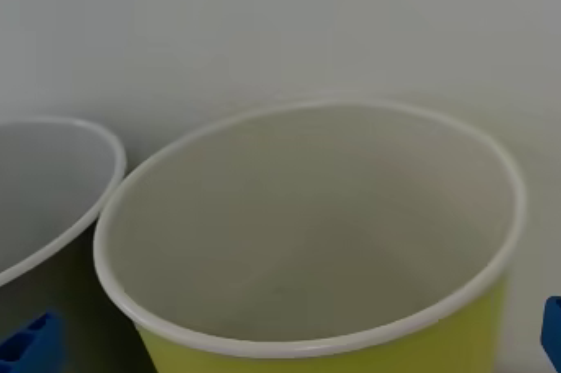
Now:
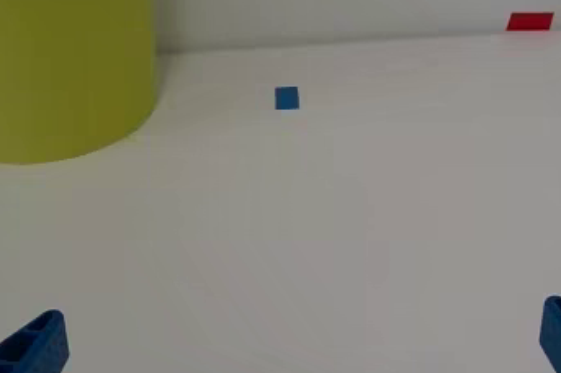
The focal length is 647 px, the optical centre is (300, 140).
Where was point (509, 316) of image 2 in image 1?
out of view
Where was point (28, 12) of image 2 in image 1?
out of view
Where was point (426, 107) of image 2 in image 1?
out of view
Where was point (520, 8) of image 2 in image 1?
out of view
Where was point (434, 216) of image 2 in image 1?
out of view
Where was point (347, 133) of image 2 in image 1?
out of view
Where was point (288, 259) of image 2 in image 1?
out of view
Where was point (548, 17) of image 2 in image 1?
out of view
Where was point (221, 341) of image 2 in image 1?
out of view
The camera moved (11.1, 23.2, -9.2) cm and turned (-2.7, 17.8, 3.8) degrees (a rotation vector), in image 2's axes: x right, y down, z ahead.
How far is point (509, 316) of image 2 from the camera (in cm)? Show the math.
Match in image 1: out of view, so can't triangulate
Estimated depth ~ 32.3 cm
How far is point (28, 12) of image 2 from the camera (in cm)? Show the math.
Match in image 1: out of view, so can't triangulate
Estimated depth ~ 39.3 cm
